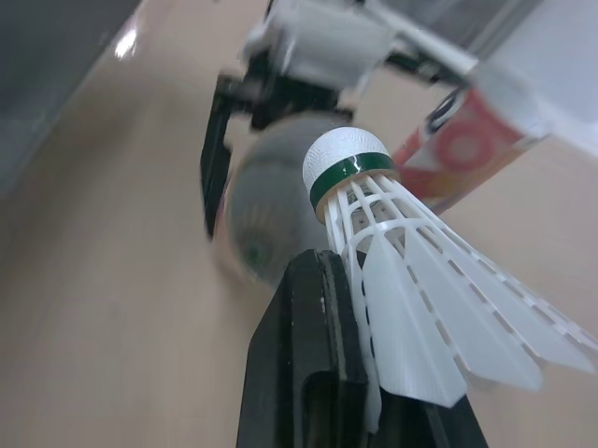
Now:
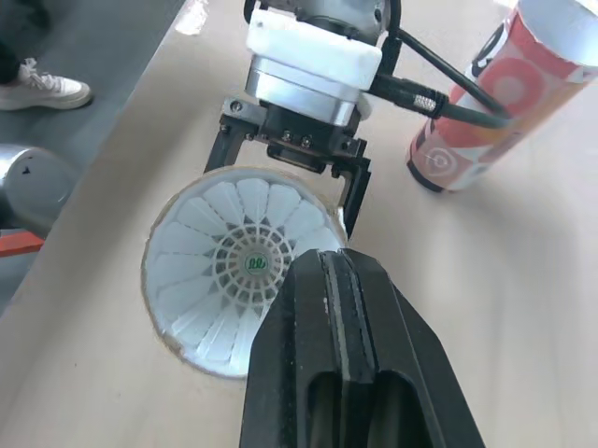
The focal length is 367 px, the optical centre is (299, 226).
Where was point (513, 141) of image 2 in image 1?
[462, 194]
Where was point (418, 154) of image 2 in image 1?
hidden
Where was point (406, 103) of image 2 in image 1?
moved
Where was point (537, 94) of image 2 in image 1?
[488, 155]
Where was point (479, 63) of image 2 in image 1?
[434, 123]
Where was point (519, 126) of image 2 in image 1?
[469, 182]
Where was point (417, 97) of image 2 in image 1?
moved
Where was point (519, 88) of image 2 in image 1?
[473, 148]
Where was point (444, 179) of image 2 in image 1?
hidden
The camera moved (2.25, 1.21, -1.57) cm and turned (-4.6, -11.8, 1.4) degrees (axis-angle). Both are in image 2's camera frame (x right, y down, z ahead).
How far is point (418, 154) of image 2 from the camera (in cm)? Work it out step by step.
Match in image 1: hidden, so can't triangulate
Estimated depth ≈ 30.1 cm
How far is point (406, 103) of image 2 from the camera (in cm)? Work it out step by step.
Match in image 1: it moved, so can't triangulate
Estimated depth ≈ 17.0 cm
